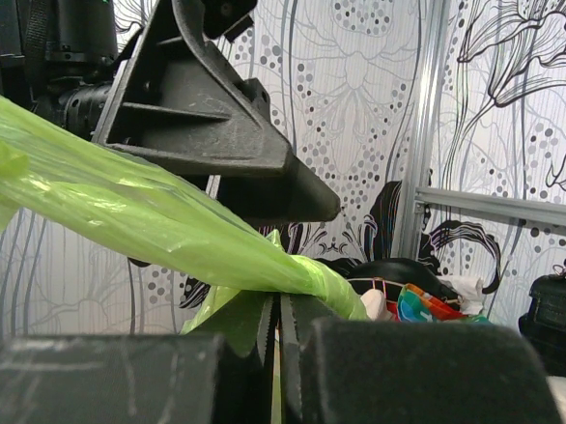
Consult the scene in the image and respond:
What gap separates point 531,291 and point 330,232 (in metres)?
0.397

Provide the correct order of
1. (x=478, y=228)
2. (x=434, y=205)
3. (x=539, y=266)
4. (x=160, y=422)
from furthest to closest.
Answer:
(x=434, y=205) > (x=478, y=228) > (x=539, y=266) > (x=160, y=422)

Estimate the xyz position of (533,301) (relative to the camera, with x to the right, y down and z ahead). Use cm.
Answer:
(36.7, 13.2, 54.8)

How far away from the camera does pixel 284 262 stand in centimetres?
10.3

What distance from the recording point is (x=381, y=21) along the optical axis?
792 millimetres

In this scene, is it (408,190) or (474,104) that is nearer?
(474,104)

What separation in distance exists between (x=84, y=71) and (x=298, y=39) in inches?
23.86

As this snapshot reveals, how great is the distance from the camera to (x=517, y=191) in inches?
26.10

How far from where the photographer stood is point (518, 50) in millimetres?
668

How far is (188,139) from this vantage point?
0.143m

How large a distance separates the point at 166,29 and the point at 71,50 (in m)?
0.075

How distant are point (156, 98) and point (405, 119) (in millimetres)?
789

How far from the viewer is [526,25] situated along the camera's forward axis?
2.148ft

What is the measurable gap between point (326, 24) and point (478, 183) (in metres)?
0.433

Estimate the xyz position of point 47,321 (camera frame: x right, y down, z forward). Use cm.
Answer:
(-42.5, 19.7, 66.0)

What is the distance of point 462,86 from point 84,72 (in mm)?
767

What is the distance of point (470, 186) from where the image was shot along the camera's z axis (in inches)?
29.68

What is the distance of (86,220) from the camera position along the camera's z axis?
0.316 feet

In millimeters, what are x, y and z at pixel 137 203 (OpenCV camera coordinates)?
(-39, -2, 100)

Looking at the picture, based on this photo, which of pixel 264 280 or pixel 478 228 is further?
pixel 478 228

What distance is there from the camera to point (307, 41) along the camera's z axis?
741 millimetres

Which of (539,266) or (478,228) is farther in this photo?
(478,228)

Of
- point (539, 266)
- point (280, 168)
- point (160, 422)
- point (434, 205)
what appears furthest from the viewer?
point (434, 205)
